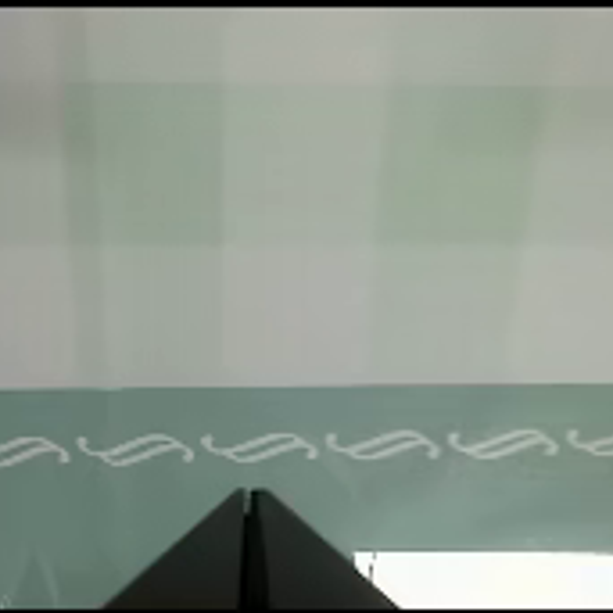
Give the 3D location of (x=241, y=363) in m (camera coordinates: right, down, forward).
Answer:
(-0.019, 0.017, 0.241)

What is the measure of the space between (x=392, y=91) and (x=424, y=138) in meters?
0.015

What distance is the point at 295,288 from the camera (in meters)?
0.236

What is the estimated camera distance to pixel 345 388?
24.9cm

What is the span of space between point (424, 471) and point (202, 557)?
0.416ft

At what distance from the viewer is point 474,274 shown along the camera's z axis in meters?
0.242

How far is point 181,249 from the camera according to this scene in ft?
0.747

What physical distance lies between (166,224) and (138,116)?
2.9 cm

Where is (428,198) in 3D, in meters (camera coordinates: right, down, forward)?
(0.034, -0.030, 0.233)

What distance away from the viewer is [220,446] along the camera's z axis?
0.817 ft

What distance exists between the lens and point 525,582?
0.919ft

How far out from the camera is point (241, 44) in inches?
8.37

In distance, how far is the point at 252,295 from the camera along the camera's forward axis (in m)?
0.235

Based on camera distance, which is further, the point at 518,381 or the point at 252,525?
the point at 518,381

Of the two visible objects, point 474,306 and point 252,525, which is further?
point 474,306

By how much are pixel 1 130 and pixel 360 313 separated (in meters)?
0.110

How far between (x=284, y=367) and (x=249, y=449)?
30 millimetres

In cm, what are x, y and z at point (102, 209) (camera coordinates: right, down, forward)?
(-5.5, -2.6, 22.1)

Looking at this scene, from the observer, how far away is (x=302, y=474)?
0.256 m

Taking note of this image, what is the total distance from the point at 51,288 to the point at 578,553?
0.192m

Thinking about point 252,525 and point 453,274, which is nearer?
point 252,525
